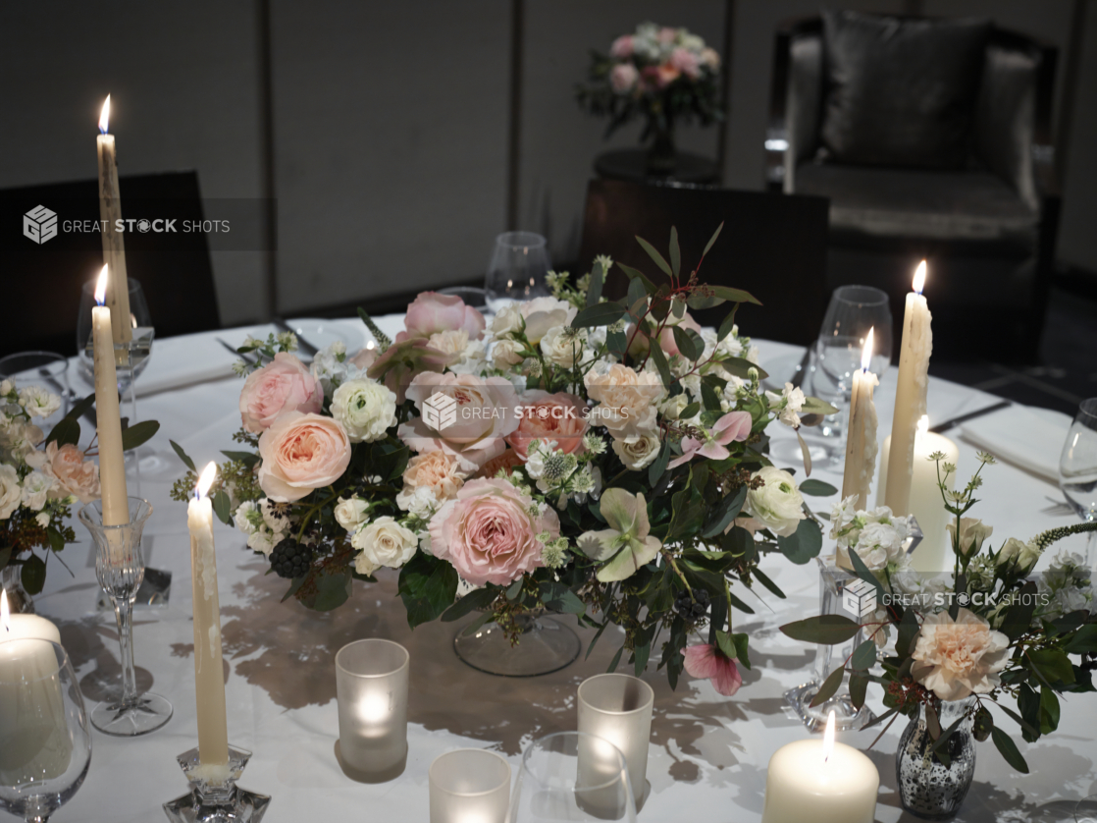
### Tell me which is bigger: the glass votive candle near [372, 704] or the chair cushion near [920, 202].
The chair cushion

### Give me the depth of the chair cushion near [920, 202].
12.3 feet

### What's the camera's distance to the glass votive candle near [372, 704]?
4.2 feet

### Is the breadth of the glass votive candle near [372, 704] smaller than 0.08 feet? Answer yes or no.
No

